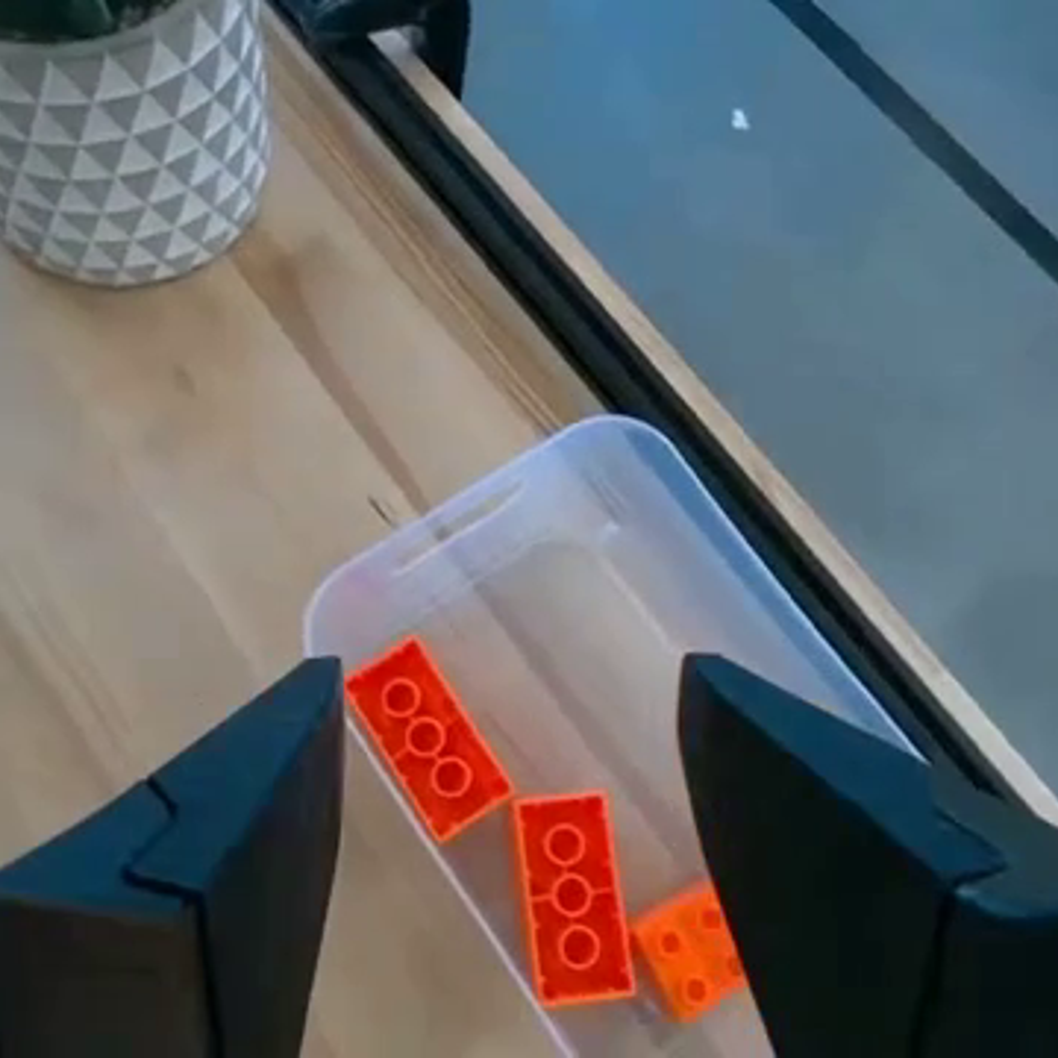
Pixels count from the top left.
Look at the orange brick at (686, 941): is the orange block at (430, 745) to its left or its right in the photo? left
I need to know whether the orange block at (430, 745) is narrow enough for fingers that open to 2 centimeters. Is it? nope
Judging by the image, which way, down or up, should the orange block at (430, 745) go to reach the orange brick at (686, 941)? down
